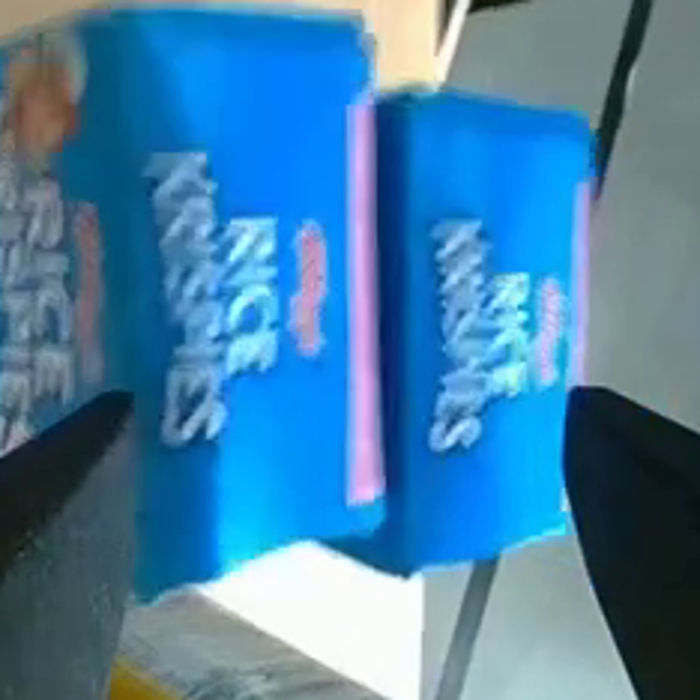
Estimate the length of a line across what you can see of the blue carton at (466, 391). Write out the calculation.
Physical size ≈ 6.9 cm
Edge pixels: (453, 559), (491, 103)
Apparent size = sqrt((491 - 453)^2 + (559 - 103)^2) = 458 px
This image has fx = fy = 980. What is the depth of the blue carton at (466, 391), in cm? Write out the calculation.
Depth = focal length * physical size / apparent size = 980 * 6.9 / 458 = 14.8 cm
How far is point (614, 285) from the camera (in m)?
2.127
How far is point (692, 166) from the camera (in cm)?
229.5
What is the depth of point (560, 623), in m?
2.095
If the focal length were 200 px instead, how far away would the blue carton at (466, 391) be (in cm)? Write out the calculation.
Depth = focal length * physical size / apparent size = 200 * 6.9 / 458 = 3.0 cm
